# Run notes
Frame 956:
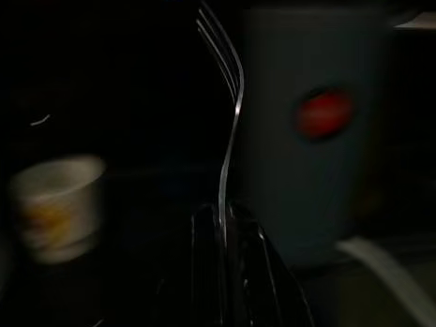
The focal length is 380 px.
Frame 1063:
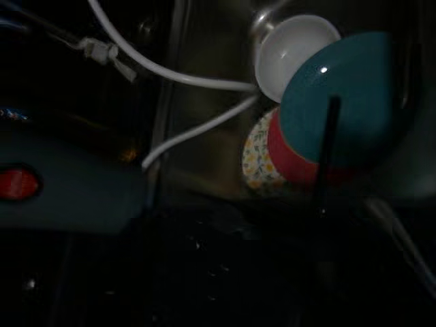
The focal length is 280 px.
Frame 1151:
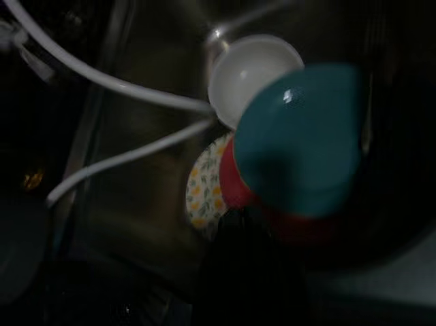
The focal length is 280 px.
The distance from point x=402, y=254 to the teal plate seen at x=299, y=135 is 23 cm.
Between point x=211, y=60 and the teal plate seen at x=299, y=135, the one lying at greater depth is point x=211, y=60.
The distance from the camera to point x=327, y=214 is 30 cm.
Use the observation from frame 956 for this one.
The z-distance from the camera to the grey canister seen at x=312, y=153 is 34 cm.
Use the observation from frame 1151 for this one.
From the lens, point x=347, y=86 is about 34 cm away.
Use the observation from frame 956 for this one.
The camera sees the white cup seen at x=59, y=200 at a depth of 37 cm.
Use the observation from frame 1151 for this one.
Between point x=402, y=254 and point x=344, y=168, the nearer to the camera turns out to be point x=402, y=254.
